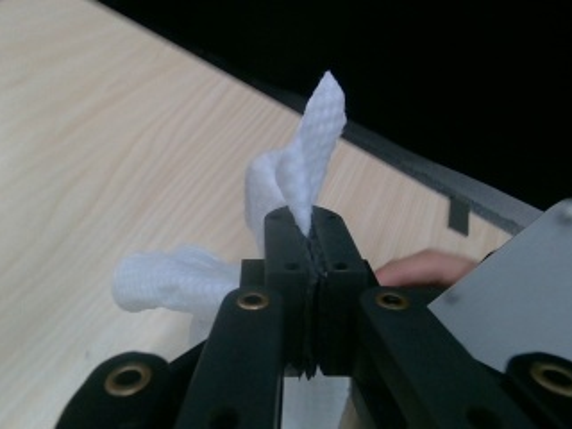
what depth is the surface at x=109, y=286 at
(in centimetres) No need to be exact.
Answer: Approx. 24 centimeters
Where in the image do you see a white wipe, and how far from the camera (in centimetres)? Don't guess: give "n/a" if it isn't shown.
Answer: x=302, y=170, 12 centimeters
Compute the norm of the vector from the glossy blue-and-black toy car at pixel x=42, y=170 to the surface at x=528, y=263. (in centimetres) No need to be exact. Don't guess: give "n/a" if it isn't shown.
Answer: n/a
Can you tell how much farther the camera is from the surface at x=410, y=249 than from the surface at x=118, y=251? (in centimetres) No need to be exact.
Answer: Approx. 9 centimeters
